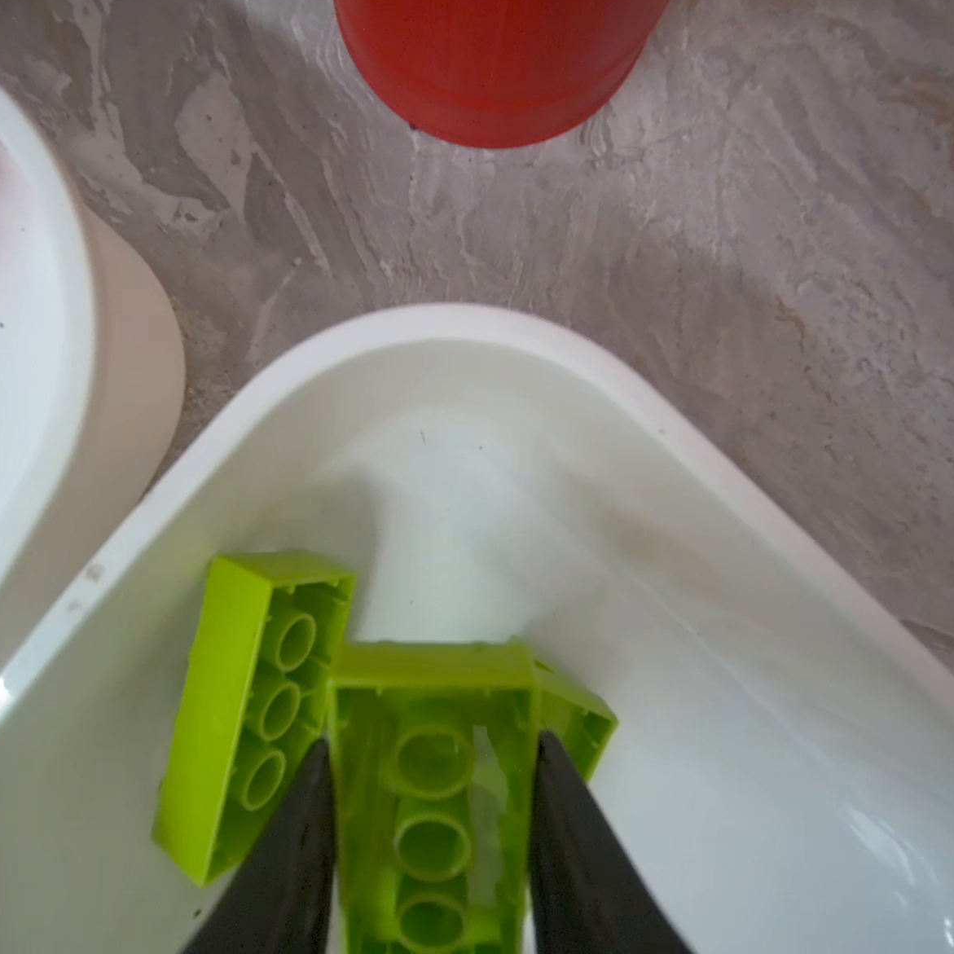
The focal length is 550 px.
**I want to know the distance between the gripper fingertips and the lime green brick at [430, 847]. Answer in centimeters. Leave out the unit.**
1.4

